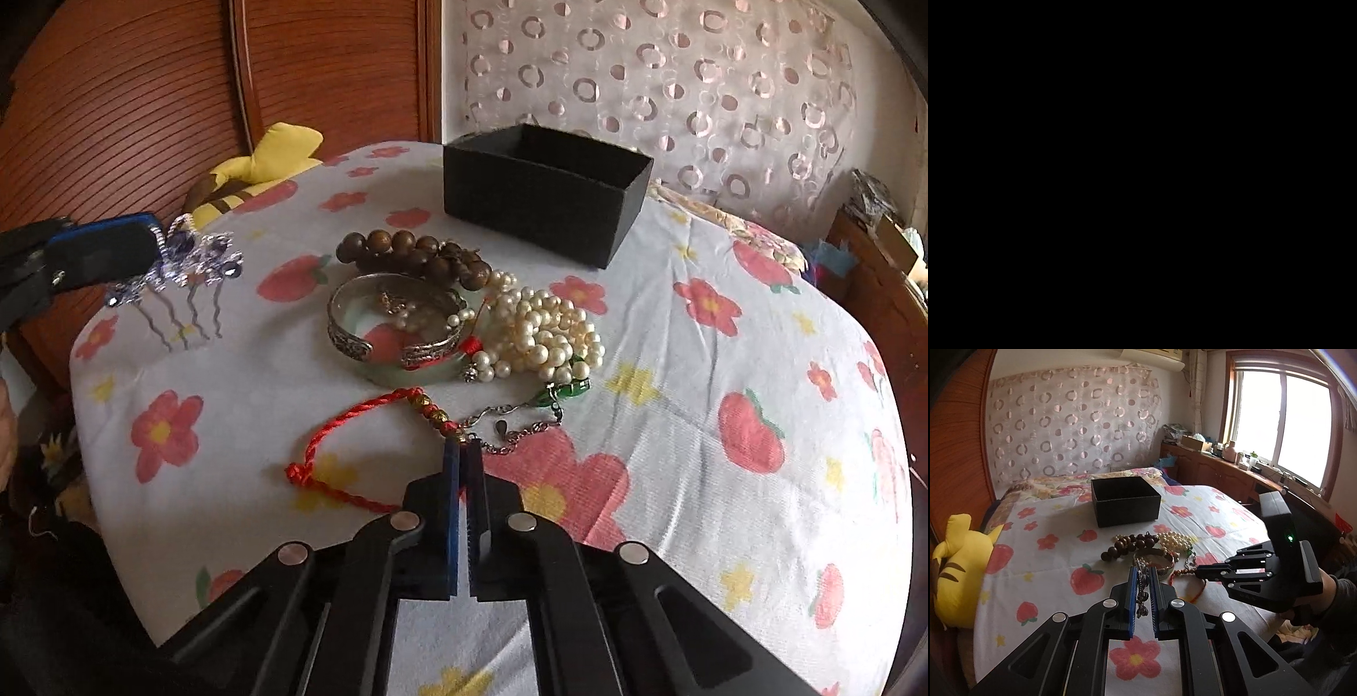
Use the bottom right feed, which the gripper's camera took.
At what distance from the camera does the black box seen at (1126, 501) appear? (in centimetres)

29.2cm

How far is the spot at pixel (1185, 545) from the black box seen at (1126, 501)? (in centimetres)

13.0cm

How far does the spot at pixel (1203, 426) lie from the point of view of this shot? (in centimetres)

186.2cm

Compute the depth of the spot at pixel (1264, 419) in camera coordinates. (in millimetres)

1167mm

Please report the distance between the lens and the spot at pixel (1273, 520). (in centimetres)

10.2cm

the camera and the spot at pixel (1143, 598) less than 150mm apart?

yep

